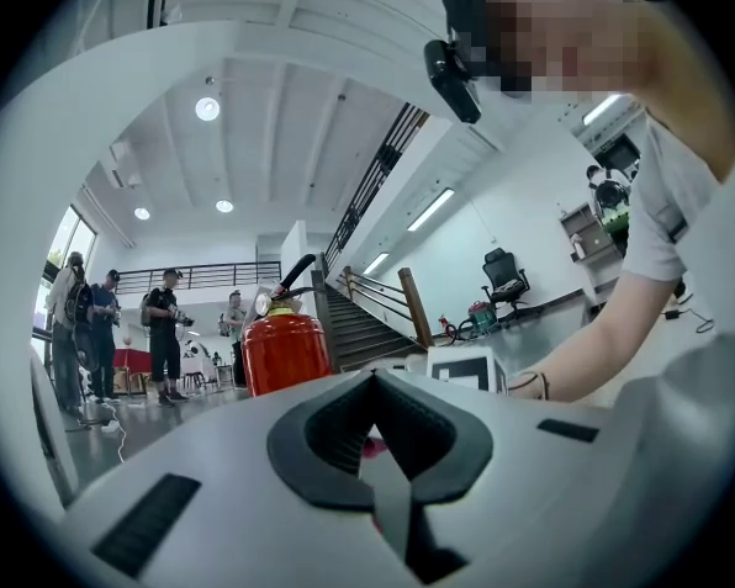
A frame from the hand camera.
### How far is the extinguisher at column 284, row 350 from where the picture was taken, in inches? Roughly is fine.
Approximately 9 in

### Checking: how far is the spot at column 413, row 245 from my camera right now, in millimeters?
Approximately 4148 mm

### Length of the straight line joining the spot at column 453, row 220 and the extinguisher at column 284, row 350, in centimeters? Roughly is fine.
Approximately 377 cm

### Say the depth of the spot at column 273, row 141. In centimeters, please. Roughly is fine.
Approximately 342 cm

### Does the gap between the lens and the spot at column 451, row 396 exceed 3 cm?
Yes

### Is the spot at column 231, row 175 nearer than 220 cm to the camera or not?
No

